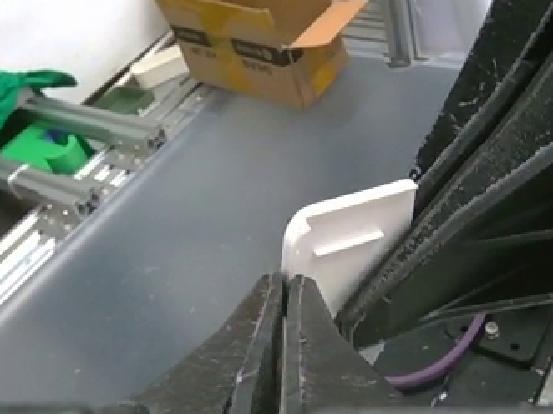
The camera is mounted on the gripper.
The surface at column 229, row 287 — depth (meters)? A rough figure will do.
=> 0.61 meters
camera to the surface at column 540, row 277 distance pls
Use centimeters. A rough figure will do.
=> 17 centimeters
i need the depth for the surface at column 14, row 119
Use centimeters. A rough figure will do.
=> 93 centimeters
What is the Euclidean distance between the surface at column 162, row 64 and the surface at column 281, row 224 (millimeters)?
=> 2010 millimeters
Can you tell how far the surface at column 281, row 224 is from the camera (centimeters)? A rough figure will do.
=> 66 centimeters
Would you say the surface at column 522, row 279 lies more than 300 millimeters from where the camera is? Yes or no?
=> no
